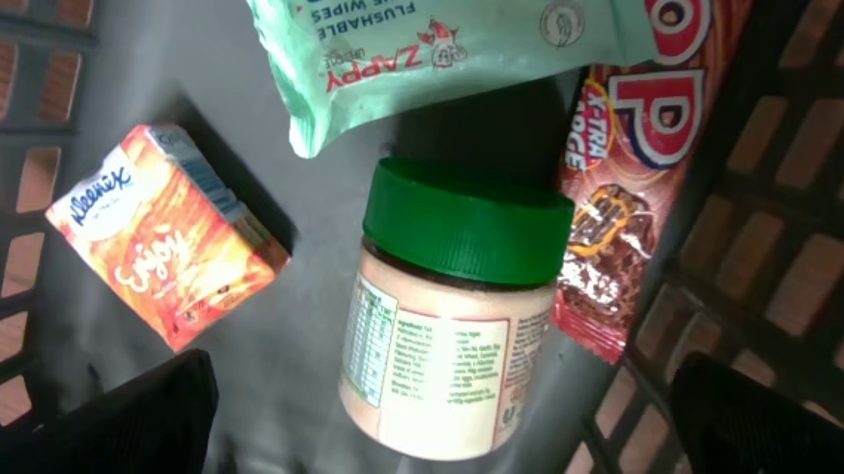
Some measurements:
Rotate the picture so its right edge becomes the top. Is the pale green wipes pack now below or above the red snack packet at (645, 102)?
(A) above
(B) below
B
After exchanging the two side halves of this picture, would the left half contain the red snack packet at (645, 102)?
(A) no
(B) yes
B
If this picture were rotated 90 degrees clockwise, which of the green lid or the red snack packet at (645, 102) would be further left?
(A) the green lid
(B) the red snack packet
A
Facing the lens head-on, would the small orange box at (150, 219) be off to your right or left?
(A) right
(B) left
A
